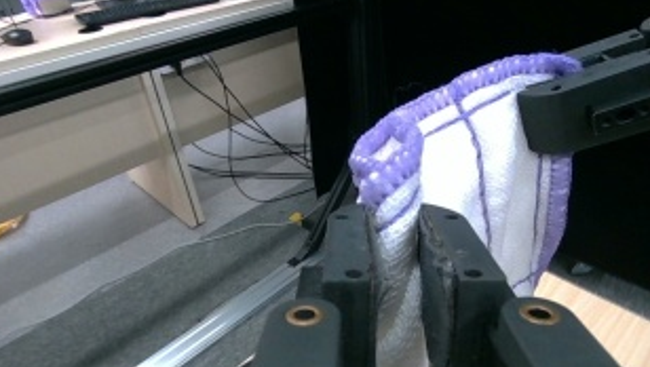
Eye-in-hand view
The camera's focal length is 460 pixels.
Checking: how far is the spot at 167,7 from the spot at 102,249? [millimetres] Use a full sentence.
The estimated distance from the spot at 102,249 to the spot at 167,7 is 860 millimetres.
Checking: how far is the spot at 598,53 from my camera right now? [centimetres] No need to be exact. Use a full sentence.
The range from the camera to the spot at 598,53 is 14 centimetres.
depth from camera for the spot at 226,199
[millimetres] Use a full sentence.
From the viewpoint of this photo, the spot at 226,199 is 1872 millimetres away.
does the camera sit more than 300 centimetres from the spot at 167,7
No.
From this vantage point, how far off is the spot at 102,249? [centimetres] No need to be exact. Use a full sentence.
Seen from the camera, the spot at 102,249 lies at a depth of 167 centimetres.
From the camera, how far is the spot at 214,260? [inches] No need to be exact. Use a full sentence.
The depth of the spot at 214,260 is 62 inches.
